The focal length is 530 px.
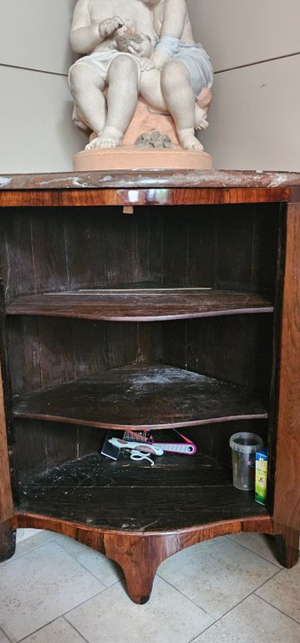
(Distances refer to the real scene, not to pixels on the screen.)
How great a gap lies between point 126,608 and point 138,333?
938 mm

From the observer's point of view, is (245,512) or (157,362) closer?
(245,512)

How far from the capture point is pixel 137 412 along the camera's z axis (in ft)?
4.93

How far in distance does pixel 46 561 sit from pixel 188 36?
1.67m

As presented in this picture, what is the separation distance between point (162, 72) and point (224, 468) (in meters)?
1.24

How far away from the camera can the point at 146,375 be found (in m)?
1.86

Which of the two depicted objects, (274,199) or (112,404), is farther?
(112,404)

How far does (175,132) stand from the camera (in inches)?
62.3

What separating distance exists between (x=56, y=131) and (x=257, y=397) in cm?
106

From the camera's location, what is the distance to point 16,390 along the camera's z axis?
5.44 ft

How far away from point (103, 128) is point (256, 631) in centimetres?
142

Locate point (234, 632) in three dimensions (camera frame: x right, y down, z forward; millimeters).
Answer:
(220, 816, 1345)

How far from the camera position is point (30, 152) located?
5.50ft

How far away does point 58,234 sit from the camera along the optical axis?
66.9 inches

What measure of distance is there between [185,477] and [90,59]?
4.22 feet

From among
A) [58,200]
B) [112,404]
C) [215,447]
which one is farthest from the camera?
[215,447]

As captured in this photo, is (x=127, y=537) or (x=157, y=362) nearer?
(x=127, y=537)

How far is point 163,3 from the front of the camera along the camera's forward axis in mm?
1572

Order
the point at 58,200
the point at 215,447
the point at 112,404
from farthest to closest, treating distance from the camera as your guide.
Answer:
the point at 215,447 > the point at 112,404 > the point at 58,200

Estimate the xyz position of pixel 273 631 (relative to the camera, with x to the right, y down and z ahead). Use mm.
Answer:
(324, 815, 1353)

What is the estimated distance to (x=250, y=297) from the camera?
1.54 meters

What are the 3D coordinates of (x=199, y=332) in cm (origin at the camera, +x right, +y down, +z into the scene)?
(17, 4, 185)

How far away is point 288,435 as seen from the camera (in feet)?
4.57
